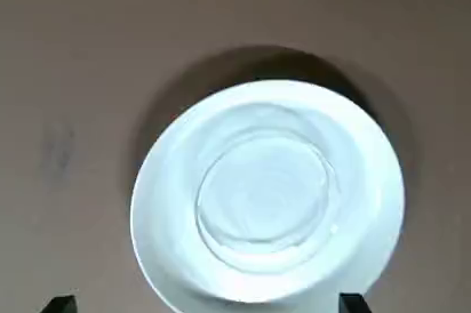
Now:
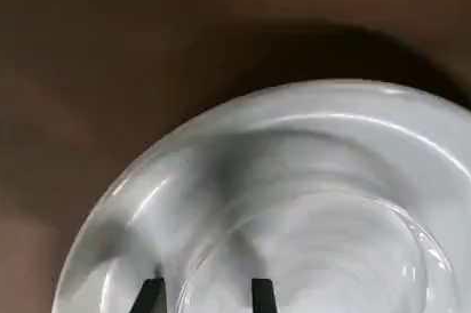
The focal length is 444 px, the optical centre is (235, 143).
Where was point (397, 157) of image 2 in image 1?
[317, 120]
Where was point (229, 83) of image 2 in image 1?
[233, 74]
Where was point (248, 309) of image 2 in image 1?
[232, 196]
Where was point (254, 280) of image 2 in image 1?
on the gripper
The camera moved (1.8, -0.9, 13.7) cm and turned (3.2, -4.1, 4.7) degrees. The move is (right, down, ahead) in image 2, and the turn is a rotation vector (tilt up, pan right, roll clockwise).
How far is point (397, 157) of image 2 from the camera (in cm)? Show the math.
Match in image 1: (317, 120)
Lens distortion: small
Without the rotation = (317, 120) rotated by (-3.2, 4.1, -4.7) degrees = (349, 137)
Disparity in x = 349 − 397 = -48 px
Pixels from centre = 349 − 235 = 114 px
Depth = (focal length × move right − pixels from centre × move ahead) ÷ disparity = (444 × 1.8 − 114 × 13.7) ÷ (-48) = (799.2 − 1561.8) ÷ (-48) = -762.6 ÷ (-48) = 15.9 cm
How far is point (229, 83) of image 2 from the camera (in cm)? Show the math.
Match in image 1: (233, 74)
Lens distortion: small
Without the rotation = (233, 74) rotated by (-3.2, 4.1, -4.7) degrees = (260, 98)
Disparity in x = 260 − 229 = 31 px
Pixels from centre = 260 − 235 = 25 px
Depth = (focal length × move right − pixels from centre × move ahead) ÷ disparity = (444 × 1.8 − 25 × 13.7) ÷ 31 = (799.2 − 342.5) ÷ 31 = 456.7 ÷ 31 = 14.7 cm
